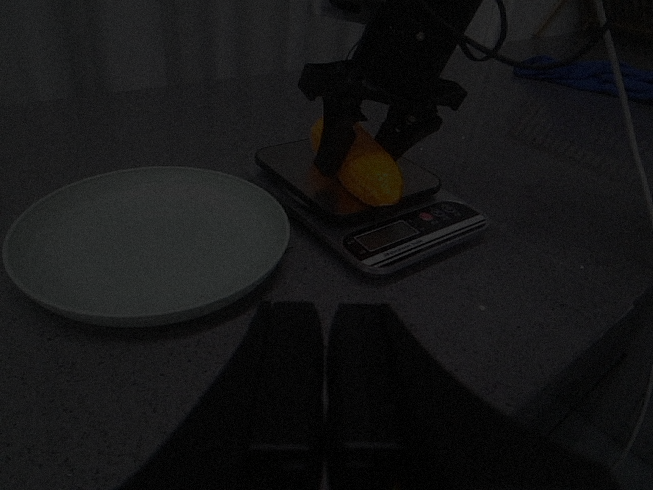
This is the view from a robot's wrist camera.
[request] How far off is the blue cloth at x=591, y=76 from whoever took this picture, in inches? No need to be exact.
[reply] 38 inches
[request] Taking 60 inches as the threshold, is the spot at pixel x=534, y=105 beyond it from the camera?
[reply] no
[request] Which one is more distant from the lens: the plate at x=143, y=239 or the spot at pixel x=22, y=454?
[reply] the plate at x=143, y=239
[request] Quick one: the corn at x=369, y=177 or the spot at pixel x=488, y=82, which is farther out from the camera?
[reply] the spot at pixel x=488, y=82
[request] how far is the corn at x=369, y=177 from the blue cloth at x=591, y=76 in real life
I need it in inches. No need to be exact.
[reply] 30 inches
